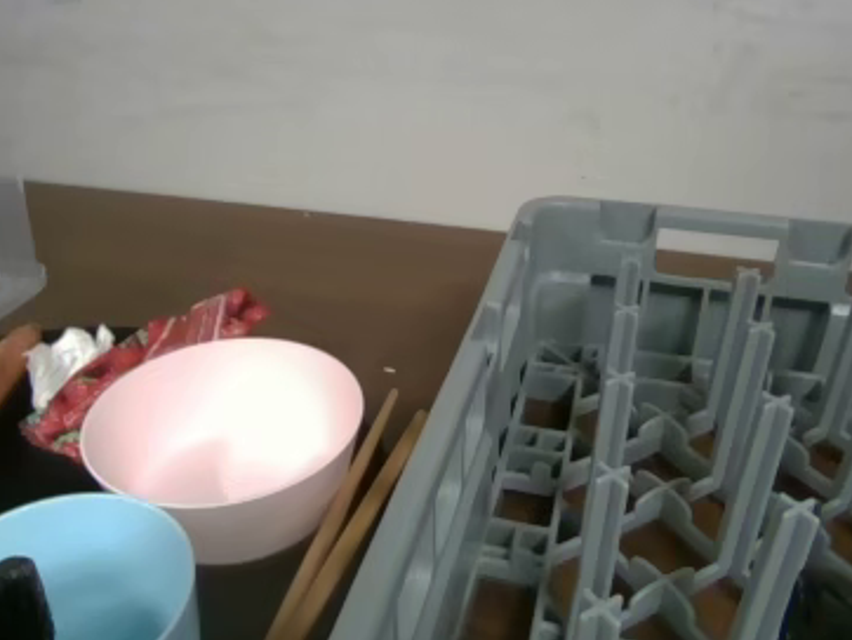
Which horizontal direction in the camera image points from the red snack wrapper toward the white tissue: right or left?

Left.

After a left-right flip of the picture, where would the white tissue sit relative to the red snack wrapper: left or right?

Right.

